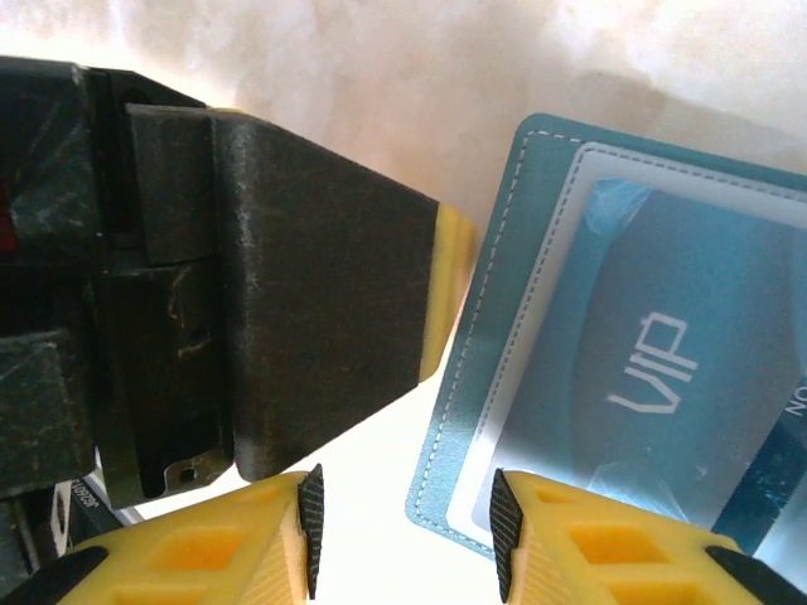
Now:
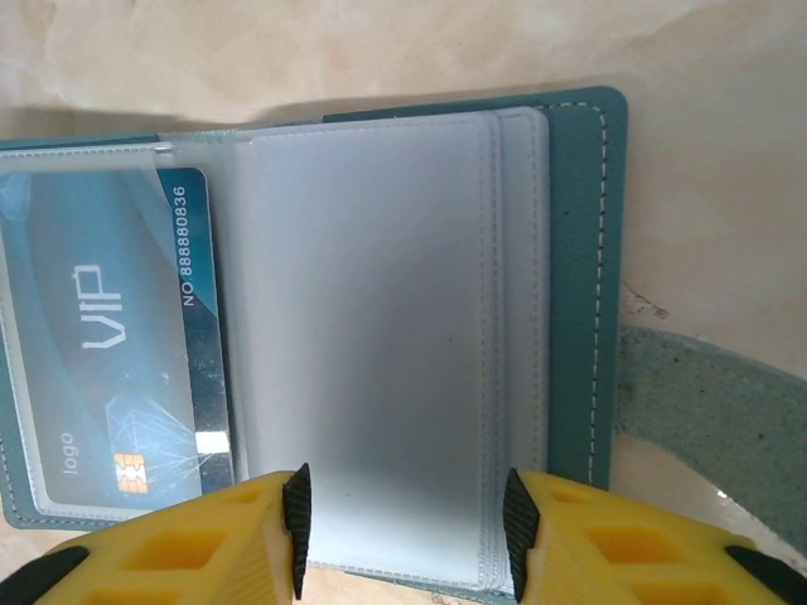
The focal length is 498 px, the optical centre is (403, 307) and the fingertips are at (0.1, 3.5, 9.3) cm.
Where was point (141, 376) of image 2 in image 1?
[669, 457]
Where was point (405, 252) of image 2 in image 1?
out of view
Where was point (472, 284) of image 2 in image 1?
out of view
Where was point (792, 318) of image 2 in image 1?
out of view
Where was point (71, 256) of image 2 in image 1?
[653, 299]
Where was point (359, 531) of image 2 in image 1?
out of view
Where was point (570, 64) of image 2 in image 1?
out of view
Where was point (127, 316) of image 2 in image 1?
[692, 392]
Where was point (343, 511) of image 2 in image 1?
out of view
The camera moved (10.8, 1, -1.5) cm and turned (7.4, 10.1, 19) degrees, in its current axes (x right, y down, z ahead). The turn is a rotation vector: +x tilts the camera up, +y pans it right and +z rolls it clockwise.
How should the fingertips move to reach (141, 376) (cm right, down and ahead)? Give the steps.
In image 1: (669, 457)
Lens distortion: small
Corrected for the turn = (669, 457) rotated by (-7.4, -10.1, -19) degrees = (615, 435)
Parallax in x = 615 − 141 = 474 px
Pixels from centre = 615 − 403 = 212 px
Depth = (focal length × move right − pixels from centre × move ahead) / parallax = (498 × 10.8 − 212 × (-1.5)) / 474 = (5378.4 − (-318)) / 474 = 5696.4 / 474 = 12.0 cm
Right of the camera = (x − centre x) × depth / focal length = (141 − 403) × 12.0 / 498 = -6.3 cm
Down from the camera = (y − centre y) × depth / focal length = (376 − 307) × 12.0 / 498 = 1.7 cm
From the fingertips = (right, down, depth) − fingertips = (-6.3, 1.7, 12.0) − (0.1, 3.5, 9.3) = (-6.4, -1.8, 2.7) cm
Would closing now pinch that exact spot? no
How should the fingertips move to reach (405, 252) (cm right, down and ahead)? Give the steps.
In image 1: out of view, so can't triangulate
Depth ≈ 9.6 cm
Right of the camera = (x − centre x) × depth / focal length = (405 − 403) × 9.6 / 498 = 0.0 cm
Down from the camera = (y − centre y) × depth / focal length = (252 − 307) × 9.6 / 498 = -1.1 cm
From the fingertips = (right, down, depth) − fingertips = (0.0, -1.1, 9.6) − (0.1, 3.5, 9.3) = (-0.1, -4.6, 0.3) cm
Would closing now pinch that exact spot? no
